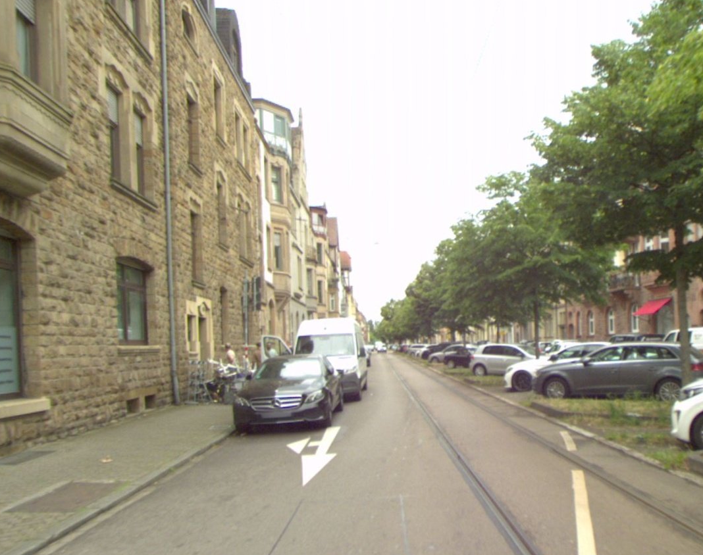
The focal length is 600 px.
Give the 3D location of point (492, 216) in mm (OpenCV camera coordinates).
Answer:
(4926, -2031, 20252)

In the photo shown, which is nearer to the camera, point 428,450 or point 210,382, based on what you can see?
point 428,450

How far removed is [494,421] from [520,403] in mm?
2899

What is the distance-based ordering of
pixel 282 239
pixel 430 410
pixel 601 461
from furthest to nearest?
pixel 282 239
pixel 430 410
pixel 601 461

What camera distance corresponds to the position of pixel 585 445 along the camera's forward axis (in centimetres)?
867

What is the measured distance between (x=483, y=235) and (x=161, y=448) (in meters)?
12.4

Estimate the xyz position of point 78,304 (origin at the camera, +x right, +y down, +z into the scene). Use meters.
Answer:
(-4.77, 0.55, 11.58)

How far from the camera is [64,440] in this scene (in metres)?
10.7

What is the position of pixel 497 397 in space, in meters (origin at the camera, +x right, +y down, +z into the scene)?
(4.32, 3.49, 16.73)

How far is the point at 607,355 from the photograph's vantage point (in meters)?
13.1

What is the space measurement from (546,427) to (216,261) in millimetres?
12928

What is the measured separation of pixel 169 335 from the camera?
16.1 meters

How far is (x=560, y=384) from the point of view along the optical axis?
13.5 metres

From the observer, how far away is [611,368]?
41.8 feet

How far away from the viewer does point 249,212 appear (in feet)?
87.1

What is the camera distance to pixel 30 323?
33.4 ft

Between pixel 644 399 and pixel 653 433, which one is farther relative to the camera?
pixel 644 399

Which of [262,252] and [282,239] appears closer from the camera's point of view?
[262,252]

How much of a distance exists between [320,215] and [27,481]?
5018 centimetres

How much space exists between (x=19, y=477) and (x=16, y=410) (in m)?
1.85

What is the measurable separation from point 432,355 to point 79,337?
32493mm

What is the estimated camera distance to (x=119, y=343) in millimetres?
14165

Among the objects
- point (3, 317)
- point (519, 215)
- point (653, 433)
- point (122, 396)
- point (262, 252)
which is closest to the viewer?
point (653, 433)
